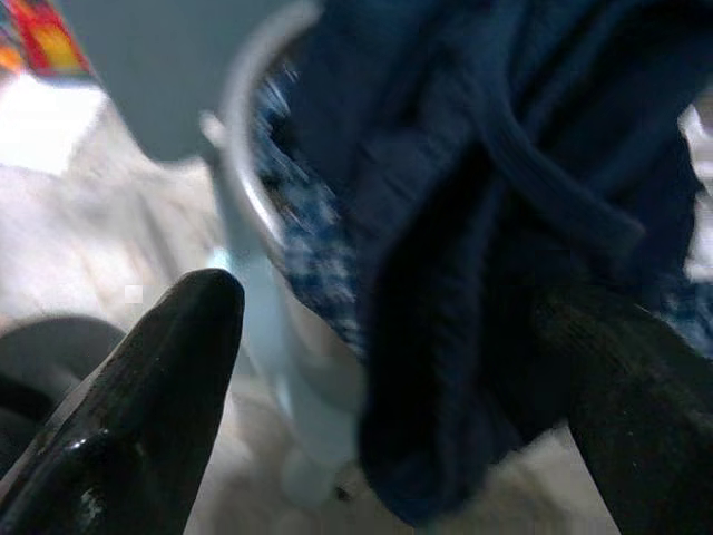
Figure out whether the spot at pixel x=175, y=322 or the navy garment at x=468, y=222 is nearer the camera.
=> spot at pixel x=175, y=322
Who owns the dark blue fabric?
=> The photo can't show who owns it.
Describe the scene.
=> Dark blue fabric hangs in loose folds over a piece with a curved metallic rim, with blue and white patterned fabric beside it. Two shiny black gripper fingers reach in from the lower corners. The background is a blurry pale floor, with a bright red and yellow patch in the top left corner.
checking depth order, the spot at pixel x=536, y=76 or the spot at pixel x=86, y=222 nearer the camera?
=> spot at pixel x=536, y=76
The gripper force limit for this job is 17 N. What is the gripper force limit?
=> The gripper force limit is 17 N.
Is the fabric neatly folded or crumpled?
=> Crumpled and hanging down
